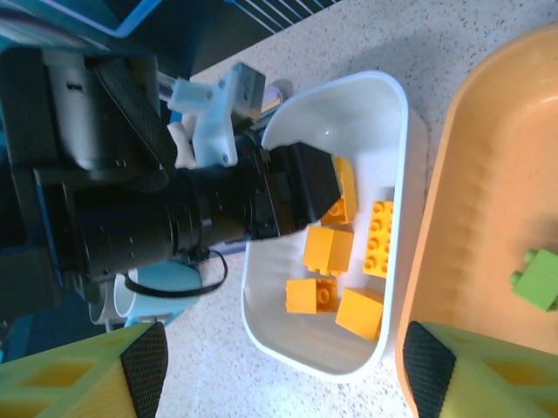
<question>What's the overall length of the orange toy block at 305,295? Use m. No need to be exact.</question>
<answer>0.05</answer>
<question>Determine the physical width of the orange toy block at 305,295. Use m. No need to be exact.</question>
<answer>0.03</answer>
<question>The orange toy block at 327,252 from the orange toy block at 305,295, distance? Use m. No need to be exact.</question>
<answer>0.05</answer>
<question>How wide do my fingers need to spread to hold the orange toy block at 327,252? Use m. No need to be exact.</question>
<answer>0.04</answer>
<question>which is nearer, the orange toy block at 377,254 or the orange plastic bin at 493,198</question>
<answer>orange plastic bin</answer>
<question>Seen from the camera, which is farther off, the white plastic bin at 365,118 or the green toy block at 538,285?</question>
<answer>white plastic bin</answer>
